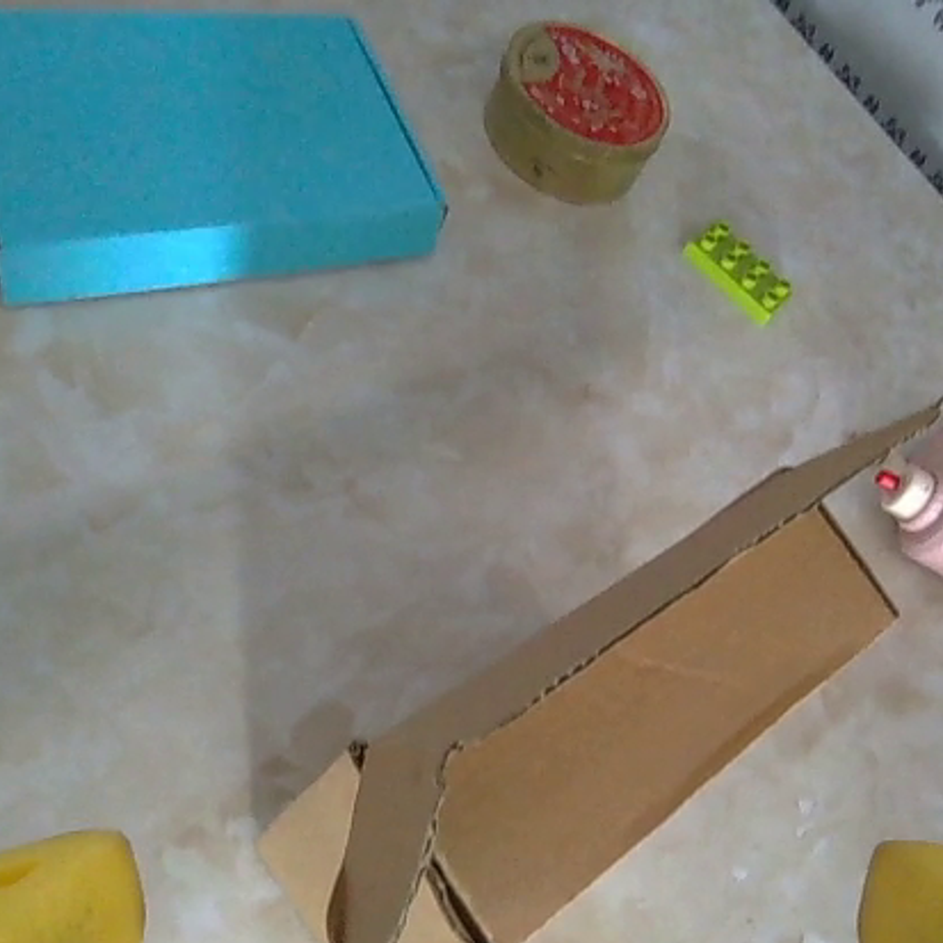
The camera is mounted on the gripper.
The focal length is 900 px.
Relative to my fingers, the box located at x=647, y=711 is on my right.
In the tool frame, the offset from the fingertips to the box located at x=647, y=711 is 3.4 cm to the right, 5.1 cm down and 10.1 cm forward.
